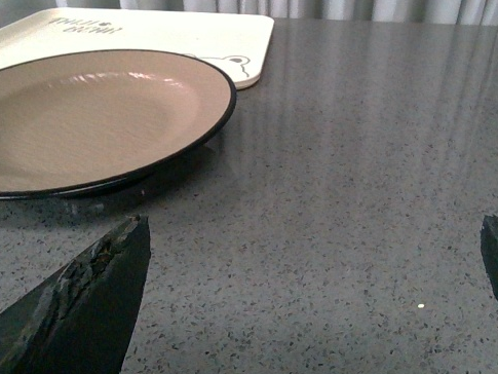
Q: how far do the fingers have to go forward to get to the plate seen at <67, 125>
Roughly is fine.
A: I'd say 214 millimeters.
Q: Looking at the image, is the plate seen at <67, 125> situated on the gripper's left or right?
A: That's left.
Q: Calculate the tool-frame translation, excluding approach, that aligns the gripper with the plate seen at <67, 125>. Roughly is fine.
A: Move 176 millimeters left and 89 millimeters down.
